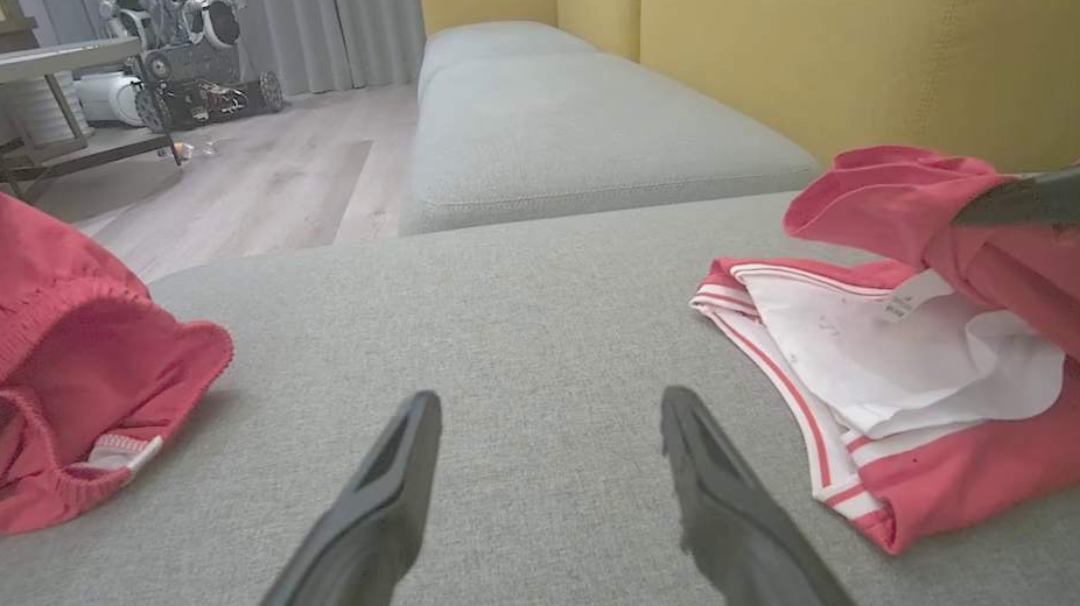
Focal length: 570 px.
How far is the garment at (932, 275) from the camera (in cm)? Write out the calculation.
Real size ≈ 16.5 cm
Opposite edges: (853, 151), (1066, 486)
Apparent size = √((1066 − 853)² + (486 − 151)²) = 397 px
Distance from the camera = focal length × real size ÷ apparent size = 570 × 16.5 ÷ 397 = 23.7 cm
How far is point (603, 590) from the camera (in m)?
0.209
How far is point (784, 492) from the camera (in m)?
0.235
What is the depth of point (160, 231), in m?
1.603
